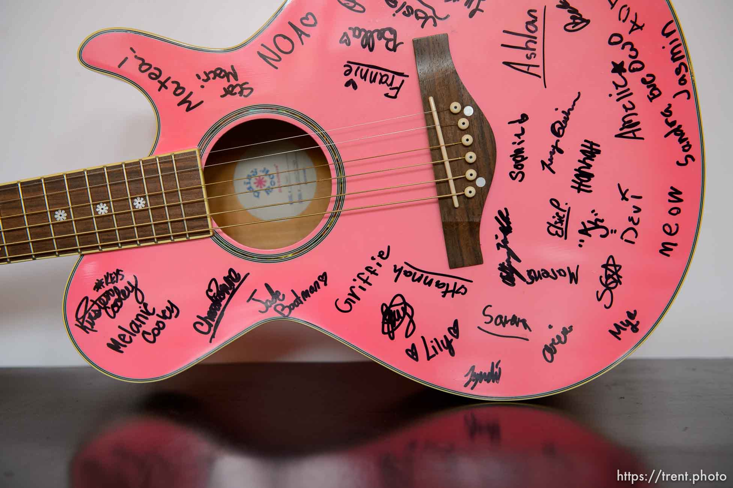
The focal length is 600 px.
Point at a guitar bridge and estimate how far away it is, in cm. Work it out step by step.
Location: (454, 148)
Edge pixels: (437, 36), (474, 264)
Size in the image = √((474 - 437)² + (264 - 36)²) = 231 px
Real size ≈ 14.3 cm
Depth = focal length × real size / size in the image = 600 × 14.3 / 231 = 37.1 cm
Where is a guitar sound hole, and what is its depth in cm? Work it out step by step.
Location: (267, 183)
Edge pixels: (250, 120), (283, 246)
Size in the image = √((283 - 250)² + (246 - 120)²) = 130 px
Real size ≈ 9.9 cm
Depth = focal length × real size / size in the image = 600 × 9.9 / 130 = 45.7 cm
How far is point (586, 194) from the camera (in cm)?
35.8
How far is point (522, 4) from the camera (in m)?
0.36
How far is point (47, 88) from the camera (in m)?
0.50
